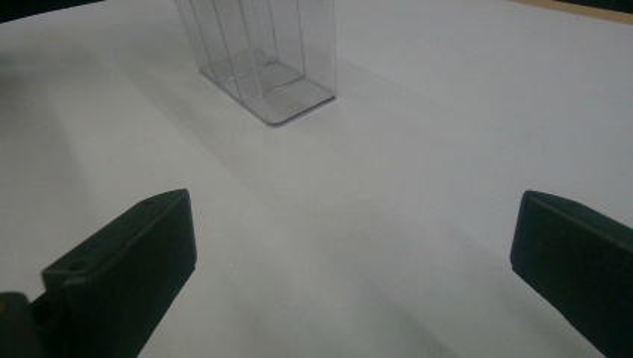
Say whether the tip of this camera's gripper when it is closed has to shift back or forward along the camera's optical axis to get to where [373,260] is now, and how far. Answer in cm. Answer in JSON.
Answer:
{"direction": "forward", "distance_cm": 2.9}

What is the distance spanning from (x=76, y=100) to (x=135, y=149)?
0.104 m

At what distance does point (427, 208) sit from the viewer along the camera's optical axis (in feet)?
0.527

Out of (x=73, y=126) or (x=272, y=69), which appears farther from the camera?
(x=73, y=126)

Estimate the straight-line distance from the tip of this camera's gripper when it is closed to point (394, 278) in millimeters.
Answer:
48

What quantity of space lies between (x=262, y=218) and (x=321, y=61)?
114mm

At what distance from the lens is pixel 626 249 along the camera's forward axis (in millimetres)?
60

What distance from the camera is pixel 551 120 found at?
8.12 inches

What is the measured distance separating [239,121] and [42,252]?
130 millimetres

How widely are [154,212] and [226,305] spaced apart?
0.076 m

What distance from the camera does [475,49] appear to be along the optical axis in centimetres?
28.5

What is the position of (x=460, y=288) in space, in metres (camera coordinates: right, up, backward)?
(0.058, -0.044, -0.130)

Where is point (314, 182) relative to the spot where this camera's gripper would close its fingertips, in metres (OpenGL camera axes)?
(-0.010, 0.004, -0.066)

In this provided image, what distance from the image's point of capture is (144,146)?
0.696 ft

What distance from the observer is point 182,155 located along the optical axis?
203mm

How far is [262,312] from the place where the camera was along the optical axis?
0.128 m

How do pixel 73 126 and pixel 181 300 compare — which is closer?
pixel 181 300

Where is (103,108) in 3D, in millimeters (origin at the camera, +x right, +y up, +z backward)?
(-165, 55, -251)

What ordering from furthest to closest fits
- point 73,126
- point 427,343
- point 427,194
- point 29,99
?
point 29,99
point 73,126
point 427,194
point 427,343

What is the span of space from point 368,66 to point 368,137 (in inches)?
3.94

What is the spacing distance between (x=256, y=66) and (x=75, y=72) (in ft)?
0.725

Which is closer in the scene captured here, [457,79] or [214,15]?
[214,15]

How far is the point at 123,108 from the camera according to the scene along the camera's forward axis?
24.9 cm

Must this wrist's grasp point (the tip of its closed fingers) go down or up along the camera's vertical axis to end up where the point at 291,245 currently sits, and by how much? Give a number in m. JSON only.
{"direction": "down", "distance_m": 0.024}

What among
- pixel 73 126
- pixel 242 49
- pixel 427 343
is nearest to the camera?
pixel 427 343

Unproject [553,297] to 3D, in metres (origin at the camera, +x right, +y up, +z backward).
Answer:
(0.057, -0.028, -0.077)

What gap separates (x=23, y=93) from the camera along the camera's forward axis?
0.276 metres
